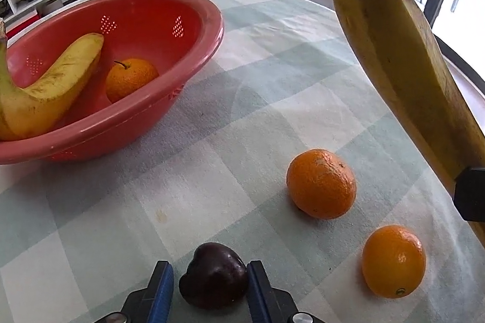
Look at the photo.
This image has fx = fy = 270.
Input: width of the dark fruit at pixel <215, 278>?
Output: 1.1 inches
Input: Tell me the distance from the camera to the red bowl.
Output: 6.8 inches
